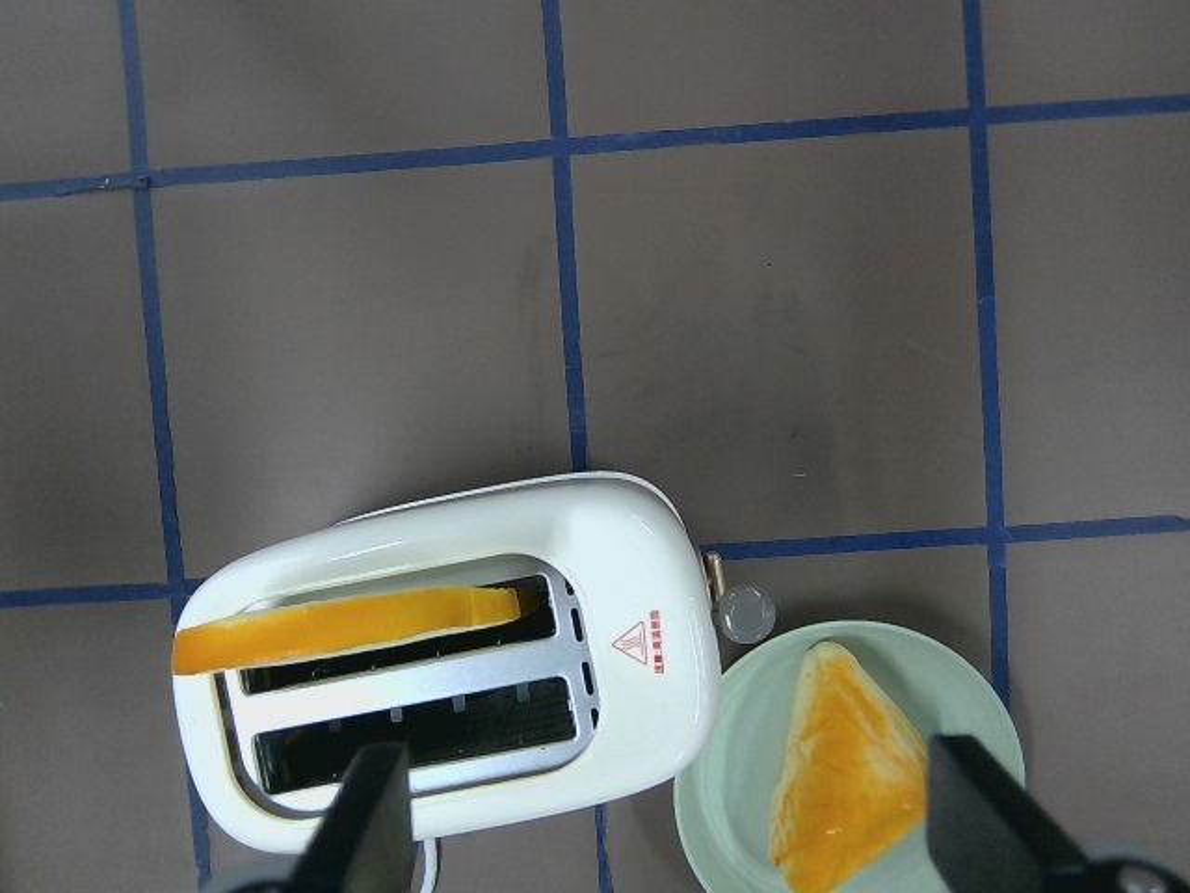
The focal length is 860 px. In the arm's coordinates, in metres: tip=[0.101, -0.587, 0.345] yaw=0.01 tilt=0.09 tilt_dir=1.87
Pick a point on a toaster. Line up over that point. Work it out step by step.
Toaster: pixel (642, 560)
Spot straight below the gripper: (643, 591)
Gap right in the picture ≈ 0.000 m
Gap up in the picture ≈ 0.012 m
Picture right, in the arm's axes = (cos(yaw), sin(yaw)) = (cos(0.01), sin(0.01)) = (1.000, 0.010)
Picture up, in the arm's axes = (-sin(yaw), cos(yaw)) = (-0.010, 1.000)
Move = gap right * picture right + gap up * picture up = 0.000 * (1.000, 0.010) + 0.012 * (-0.010, 1.000) = (0.000, 0.012) m
New position = tip + move = (0.101, -0.587) + (0.000, 0.012) = (0.101, -0.575) m
Length of the move = sqrt(0.000^2 + 0.012^2) = 0.012 m
Already lined up (within 0.02 m)? 0.012 < 0.02, so yes
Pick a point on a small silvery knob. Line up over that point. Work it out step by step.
Small silvery knob: pixel (748, 611)
Spot straight below the gripper: (643, 591)
Gap right in the picture ≈ 0.044 m
Gap up in the picture ≈ -0.011 m
Picture right, in the arm's axes = (cos(yaw), sin(yaw)) = (cos(0.01), sin(0.01)) = (1.000, 0.010)
Picture up, in the arm's axes = (-sin(yaw), cos(yaw)) = (-0.010, 1.000)
Move = gap right * picture right + gap up * picture up = 0.044 * (1.000, 0.010) + (-0.011) * (-0.010, 1.000) = (0.044, -0.011) m
New position = tip + move = (0.101, -0.587) + (0.044, -0.011) = (0.145, -0.598) m
Length of the move = sqrt(0.044^2 + (-0.011)^2) = 0.045 m
Already lined up (within 0.02 m)? 0.045 >= 0.02, so no
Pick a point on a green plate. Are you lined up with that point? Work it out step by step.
Green plate: pixel (735, 784)
Spot straight below the gripper: (643, 591)
Gap right in the picture ≈ 0.056 m
Gap up in the picture ≈ -0.147 m
Picture right, in the arm's axes = (cos(yaw), sin(yaw)) = (cos(0.01), sin(0.01)) = (1.000, 0.010)
Picture up, in the arm's axes = (-sin(yaw), cos(yaw)) = (-0.010, 1.000)
Move = gap right * picture right + gap up * picture up = 0.056 * (1.000, 0.010) + (-0.147) * (-0.010, 1.000) = (0.057, -0.146) m
New position = tip + move = (0.101, -0.587) + (0.057, -0.146) = (0.158, -0.733) m
Length of the move = sqrt(0.057^2 + (-0.146)^2) = 0.157 m
Lined up (within 0.02 m)? 0.157 >= 0.02, so no
